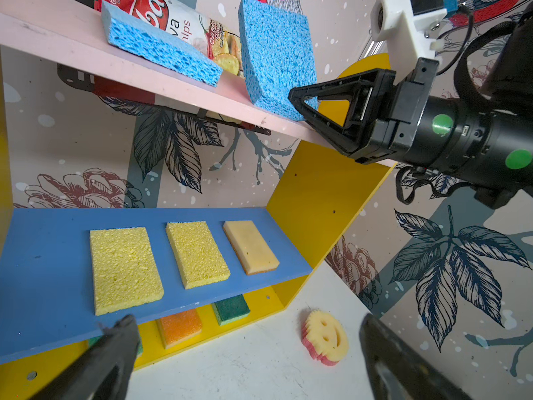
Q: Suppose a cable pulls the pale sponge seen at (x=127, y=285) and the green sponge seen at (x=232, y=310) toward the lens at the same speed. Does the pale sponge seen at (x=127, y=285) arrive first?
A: Yes.
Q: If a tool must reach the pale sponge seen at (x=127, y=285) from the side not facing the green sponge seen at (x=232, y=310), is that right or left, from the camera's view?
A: Left.
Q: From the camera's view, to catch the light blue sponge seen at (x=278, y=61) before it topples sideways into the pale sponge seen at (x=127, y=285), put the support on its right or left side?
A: Left.
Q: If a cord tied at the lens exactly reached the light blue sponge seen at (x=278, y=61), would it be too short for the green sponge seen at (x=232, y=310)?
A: Yes.
